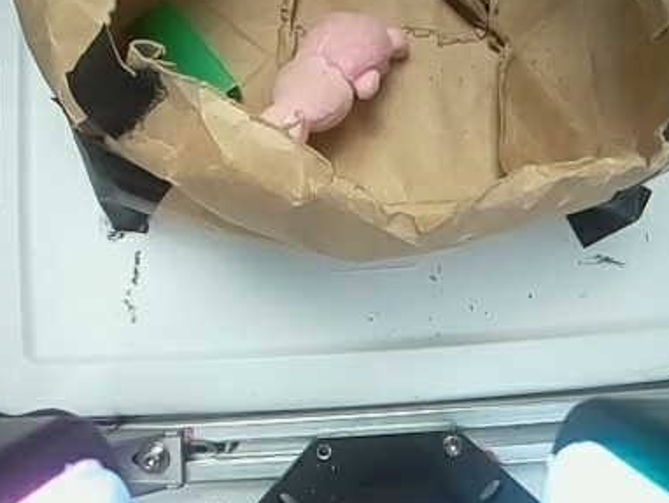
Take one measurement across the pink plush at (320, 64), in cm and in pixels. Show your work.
Actual size ~ 3.9 cm
Edge pixels: (298, 46), (363, 99)
Apparent size = sqrt((363 - 298)**2 + (99 - 46)**2) = 84 px
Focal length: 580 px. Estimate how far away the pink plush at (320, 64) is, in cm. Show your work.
Distance from the camera = focal length * actual size / apparent size = 580 * 3.9 / 84 = 26.9 cm
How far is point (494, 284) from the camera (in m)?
0.286
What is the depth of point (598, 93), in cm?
28.2
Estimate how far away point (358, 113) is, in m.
0.293
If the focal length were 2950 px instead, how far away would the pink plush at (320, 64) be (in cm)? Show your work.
Distance from the camera = focal length * actual size / apparent size = 2950 * 3.9 / 84 = 137.0 cm
